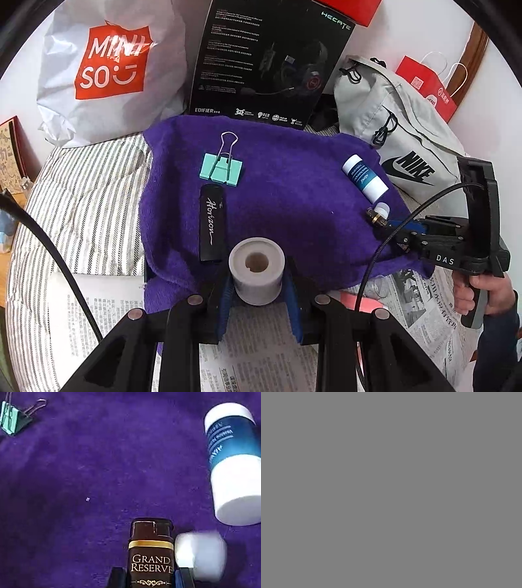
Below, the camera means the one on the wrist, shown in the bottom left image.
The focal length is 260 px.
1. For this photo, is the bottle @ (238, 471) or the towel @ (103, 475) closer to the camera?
the bottle
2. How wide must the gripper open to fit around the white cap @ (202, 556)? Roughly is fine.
26 millimeters
